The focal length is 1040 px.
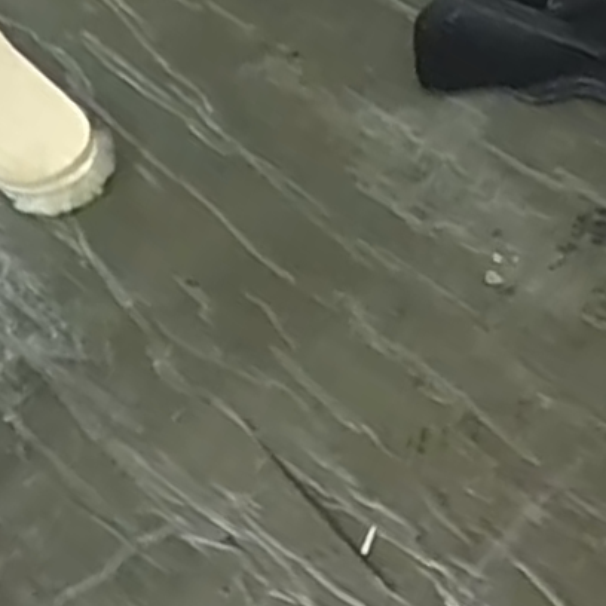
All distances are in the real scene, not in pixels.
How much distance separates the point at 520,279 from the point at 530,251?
0.75 inches

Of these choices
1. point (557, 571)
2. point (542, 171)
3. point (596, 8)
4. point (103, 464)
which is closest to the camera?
point (557, 571)

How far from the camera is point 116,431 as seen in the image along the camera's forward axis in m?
0.486

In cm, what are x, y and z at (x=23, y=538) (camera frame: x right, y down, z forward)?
(-12.4, 10.5, 45.7)

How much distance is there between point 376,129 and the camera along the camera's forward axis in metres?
0.587

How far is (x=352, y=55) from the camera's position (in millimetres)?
621

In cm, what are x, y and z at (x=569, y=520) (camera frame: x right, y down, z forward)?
(11.4, 9.3, 44.5)

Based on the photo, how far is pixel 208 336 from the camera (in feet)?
1.688

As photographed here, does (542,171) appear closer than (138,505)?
No

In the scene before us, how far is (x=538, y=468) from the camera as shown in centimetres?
46.2

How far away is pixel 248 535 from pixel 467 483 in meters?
0.099

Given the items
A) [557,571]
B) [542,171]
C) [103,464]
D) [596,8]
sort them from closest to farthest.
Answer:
[557,571] → [103,464] → [542,171] → [596,8]

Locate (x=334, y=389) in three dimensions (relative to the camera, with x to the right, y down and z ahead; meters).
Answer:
(0.015, 0.041, 0.493)

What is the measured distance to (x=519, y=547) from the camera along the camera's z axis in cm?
43.9

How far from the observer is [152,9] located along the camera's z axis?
65.2 centimetres

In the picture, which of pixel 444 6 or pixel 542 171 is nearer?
pixel 542 171

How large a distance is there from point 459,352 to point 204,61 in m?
0.248

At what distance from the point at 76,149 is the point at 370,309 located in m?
0.180

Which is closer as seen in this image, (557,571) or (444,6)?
(557,571)

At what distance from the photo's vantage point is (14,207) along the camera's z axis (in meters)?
0.566

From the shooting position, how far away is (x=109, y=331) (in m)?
0.519

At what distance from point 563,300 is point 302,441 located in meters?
0.148

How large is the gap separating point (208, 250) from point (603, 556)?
0.810 ft
